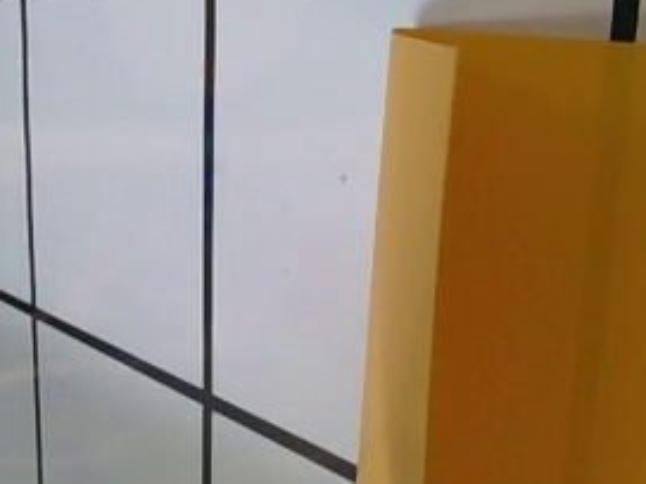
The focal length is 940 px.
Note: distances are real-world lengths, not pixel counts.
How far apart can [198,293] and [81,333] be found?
6.7 centimetres

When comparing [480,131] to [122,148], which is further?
[122,148]

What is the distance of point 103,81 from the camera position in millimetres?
246

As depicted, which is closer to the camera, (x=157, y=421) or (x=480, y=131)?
(x=480, y=131)

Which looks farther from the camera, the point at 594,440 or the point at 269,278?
the point at 269,278

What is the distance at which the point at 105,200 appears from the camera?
251 millimetres

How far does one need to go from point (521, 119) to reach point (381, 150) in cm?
3.3

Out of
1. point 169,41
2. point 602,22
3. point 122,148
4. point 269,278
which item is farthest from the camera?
point 122,148

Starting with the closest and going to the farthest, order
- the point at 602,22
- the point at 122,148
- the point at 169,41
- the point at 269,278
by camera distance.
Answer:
1. the point at 602,22
2. the point at 269,278
3. the point at 169,41
4. the point at 122,148

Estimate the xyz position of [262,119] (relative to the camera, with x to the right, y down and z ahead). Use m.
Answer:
(-0.013, -0.025, 0.196)

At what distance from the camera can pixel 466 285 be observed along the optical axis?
153 millimetres

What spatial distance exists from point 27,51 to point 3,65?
18mm

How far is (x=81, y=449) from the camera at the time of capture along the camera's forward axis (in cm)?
27.9

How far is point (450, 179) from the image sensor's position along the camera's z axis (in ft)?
0.508

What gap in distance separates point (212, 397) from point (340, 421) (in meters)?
0.046

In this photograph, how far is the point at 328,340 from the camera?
18.7 cm

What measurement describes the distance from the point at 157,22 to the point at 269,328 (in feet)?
0.259

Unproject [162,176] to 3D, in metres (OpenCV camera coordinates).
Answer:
(-0.039, -0.016, 0.228)

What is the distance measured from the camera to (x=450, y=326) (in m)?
0.157

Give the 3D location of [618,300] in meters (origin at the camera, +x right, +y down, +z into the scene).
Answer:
(0.041, 0.008, 0.136)

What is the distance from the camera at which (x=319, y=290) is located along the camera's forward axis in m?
0.187

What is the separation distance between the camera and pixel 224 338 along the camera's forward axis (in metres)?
0.214
